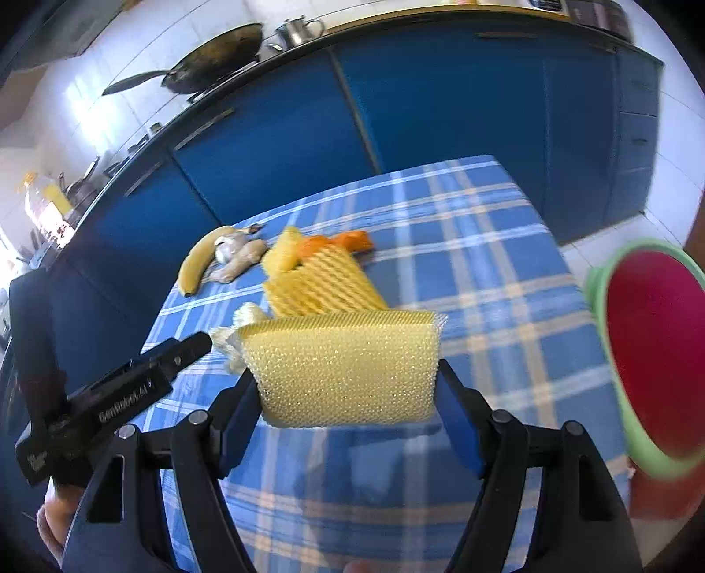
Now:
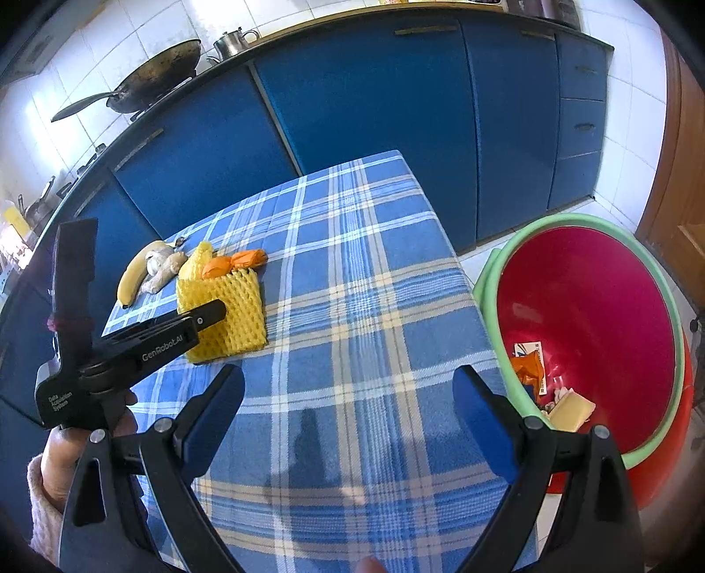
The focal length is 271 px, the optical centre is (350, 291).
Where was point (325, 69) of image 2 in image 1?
[408, 64]
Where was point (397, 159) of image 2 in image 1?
[494, 165]
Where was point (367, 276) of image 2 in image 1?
[495, 285]
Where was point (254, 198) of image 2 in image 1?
[340, 189]
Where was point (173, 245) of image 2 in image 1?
[246, 231]
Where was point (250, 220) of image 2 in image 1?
[344, 212]
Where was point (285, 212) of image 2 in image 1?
[386, 207]
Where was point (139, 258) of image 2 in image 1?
[204, 243]
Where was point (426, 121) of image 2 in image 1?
[502, 127]
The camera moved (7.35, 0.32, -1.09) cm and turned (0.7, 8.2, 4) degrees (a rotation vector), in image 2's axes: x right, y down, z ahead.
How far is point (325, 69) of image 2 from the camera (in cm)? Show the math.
In image 1: (408, 64)
Lens distortion: too large to triangulate
Estimated depth ≈ 39.2 cm
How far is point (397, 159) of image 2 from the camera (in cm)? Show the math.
In image 1: (494, 165)
Lens distortion: too large to triangulate
Estimated depth ≈ 34.3 cm
